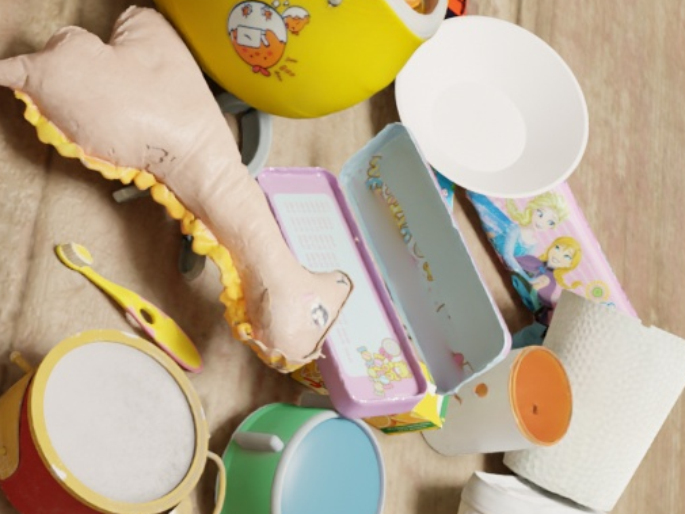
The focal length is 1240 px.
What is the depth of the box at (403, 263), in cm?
91.1
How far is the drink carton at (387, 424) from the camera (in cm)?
96.5
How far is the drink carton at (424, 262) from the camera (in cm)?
104.7
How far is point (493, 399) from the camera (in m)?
0.994
